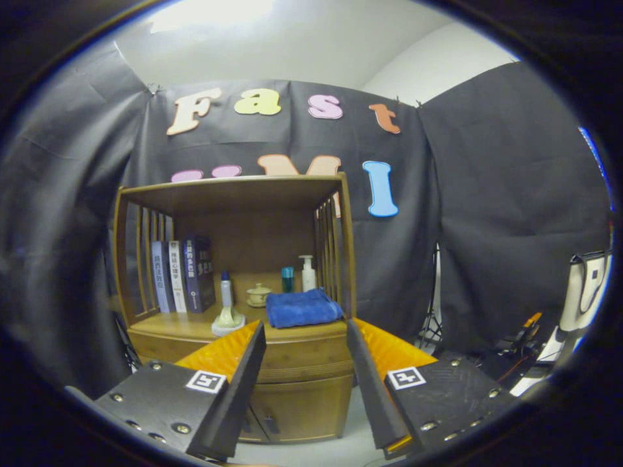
- How far away does the surface at column 429, row 346 sit from the point where this was shot? A rough figure will do. Tell me briefly.
- It's about 97 centimetres away.
- Do you have the pump bottle in sight? Reply YES or NO.
- YES.
